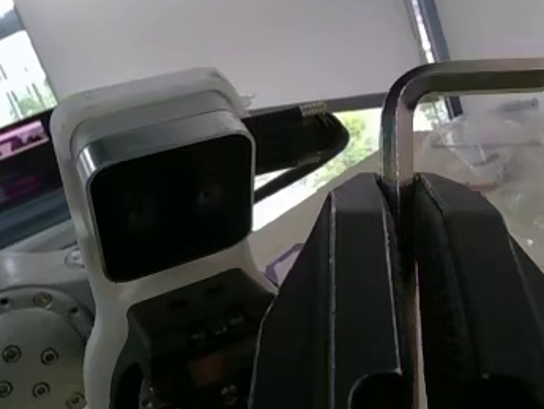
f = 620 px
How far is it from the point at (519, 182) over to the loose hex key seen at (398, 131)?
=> About 52.6 centimeters.
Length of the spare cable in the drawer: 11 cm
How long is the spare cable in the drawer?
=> The spare cable in the drawer is 11 cm long.
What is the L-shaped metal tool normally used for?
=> Turning hex socket screws.
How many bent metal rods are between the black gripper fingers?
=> Just one.
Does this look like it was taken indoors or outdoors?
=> It looks like it was taken indoors, with daylight and greenery showing through the windows.
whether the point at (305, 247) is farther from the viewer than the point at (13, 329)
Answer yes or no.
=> No.
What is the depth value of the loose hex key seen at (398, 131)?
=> About 9.4 centimeters.
